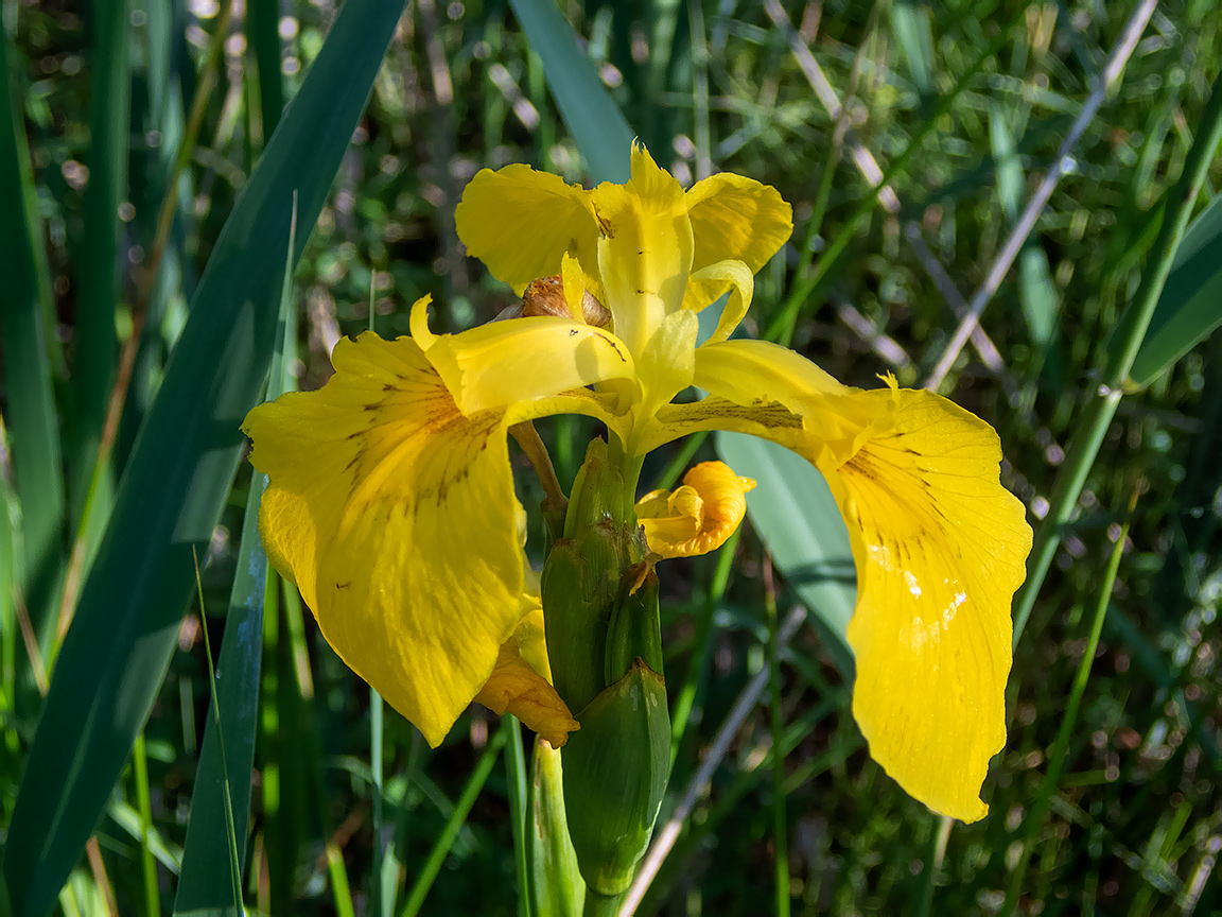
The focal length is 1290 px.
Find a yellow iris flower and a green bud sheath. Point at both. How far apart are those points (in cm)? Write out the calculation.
Yellow iris flower: at (452, 501), depth ≈ 13.6 cm
Green bud sheath: at (617, 777), depth ≈ 14.8 cm
Offset across the image ≈ 3.6 cm
Depth offset = 14.8 - 13.6 = 1.2 cm
Distance = sqrt(offset across the image^2 + depth offset^2) = sqrt(3.6^2 + 1.2^2) = 3.8 cm
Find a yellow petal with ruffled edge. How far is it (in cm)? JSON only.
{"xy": [901, 554], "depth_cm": 14.4}
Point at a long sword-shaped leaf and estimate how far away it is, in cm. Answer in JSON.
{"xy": [799, 533], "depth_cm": 20.5}
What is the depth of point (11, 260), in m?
0.212
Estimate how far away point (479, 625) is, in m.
0.133
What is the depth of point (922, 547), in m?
0.147
